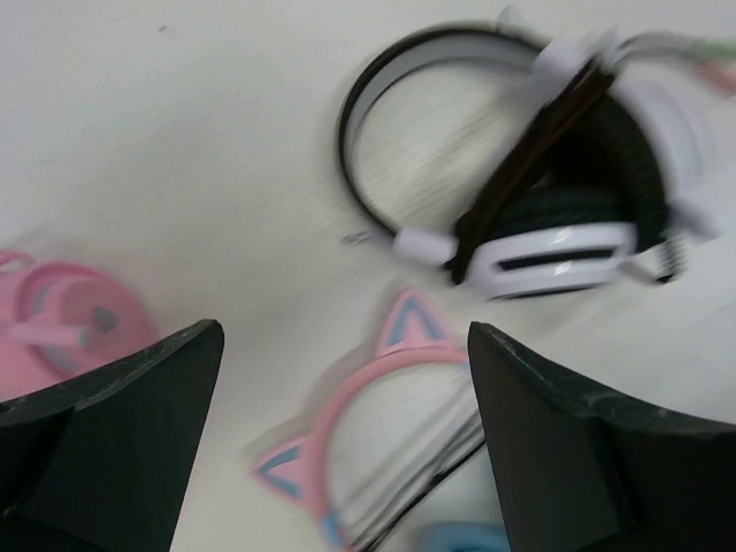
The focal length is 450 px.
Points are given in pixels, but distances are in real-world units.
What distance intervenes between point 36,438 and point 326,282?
0.261 metres

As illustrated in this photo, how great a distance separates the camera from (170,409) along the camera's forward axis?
0.366 feet

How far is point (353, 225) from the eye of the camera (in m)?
0.322

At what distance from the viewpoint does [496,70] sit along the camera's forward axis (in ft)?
1.012

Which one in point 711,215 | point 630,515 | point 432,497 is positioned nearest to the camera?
point 630,515

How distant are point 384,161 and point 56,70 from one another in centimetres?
23.8

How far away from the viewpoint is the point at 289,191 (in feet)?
1.048

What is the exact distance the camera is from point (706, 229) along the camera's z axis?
0.225m

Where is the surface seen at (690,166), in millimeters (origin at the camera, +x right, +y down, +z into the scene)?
(170, -59, 229)

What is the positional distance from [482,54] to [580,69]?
0.223ft

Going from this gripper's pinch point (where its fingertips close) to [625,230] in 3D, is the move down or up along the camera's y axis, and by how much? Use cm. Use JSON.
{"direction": "up", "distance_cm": 4.3}

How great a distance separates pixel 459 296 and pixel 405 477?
143mm

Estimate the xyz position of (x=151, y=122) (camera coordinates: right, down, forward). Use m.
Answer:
(-0.146, -0.111, 0.315)

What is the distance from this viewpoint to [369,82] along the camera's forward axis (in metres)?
0.284

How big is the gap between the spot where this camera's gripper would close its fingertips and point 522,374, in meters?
0.064

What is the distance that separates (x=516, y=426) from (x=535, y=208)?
15.2 centimetres

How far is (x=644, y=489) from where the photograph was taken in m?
0.059

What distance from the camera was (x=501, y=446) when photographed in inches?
4.55

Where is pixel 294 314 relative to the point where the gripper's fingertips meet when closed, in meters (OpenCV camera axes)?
(-0.041, 0.008, 0.178)

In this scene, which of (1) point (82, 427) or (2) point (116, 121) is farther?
(2) point (116, 121)

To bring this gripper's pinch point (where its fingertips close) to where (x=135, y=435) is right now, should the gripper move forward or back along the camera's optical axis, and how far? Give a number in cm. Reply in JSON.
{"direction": "back", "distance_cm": 5.5}

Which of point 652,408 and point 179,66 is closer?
point 652,408

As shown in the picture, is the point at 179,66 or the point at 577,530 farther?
the point at 179,66

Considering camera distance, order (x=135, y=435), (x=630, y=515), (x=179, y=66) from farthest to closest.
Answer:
(x=179, y=66) → (x=135, y=435) → (x=630, y=515)

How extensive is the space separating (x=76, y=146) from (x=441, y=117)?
258 mm

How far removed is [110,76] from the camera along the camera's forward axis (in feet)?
1.024

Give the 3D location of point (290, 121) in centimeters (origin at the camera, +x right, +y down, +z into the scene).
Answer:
(-4.8, -11.1, 31.5)
